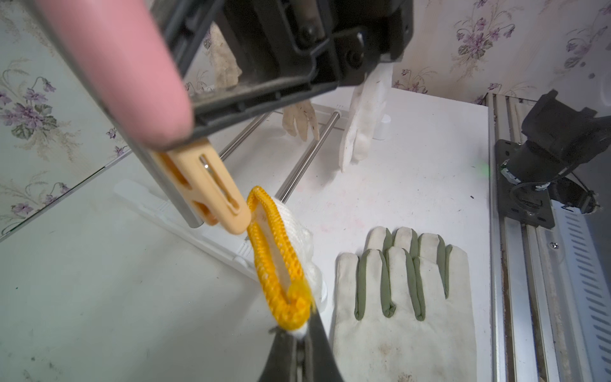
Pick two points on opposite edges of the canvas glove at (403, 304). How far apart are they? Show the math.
Actual span ≈ 17.2 cm
Endpoints: (336, 304), (471, 304)
Apparent span = 471 − 336 = 135 px
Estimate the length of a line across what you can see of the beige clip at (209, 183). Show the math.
Actual span ≈ 2.1 cm
Endpoints: (186, 200), (228, 171)
Apparent span = √((228 − 186)² + (200 − 171)²) = 51 px
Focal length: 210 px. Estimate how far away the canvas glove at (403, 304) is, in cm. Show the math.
Distance from the camera = focal length × actual span / apparent span = 210 × 17.2 / 135 = 26.8 cm
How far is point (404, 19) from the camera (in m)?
0.083
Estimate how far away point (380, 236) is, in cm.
32.8
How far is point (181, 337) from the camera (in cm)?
26.4
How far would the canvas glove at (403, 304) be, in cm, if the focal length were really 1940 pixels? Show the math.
Distance from the camera = focal length × actual span / apparent span = 1940 × 17.2 / 135 = 247.2 cm
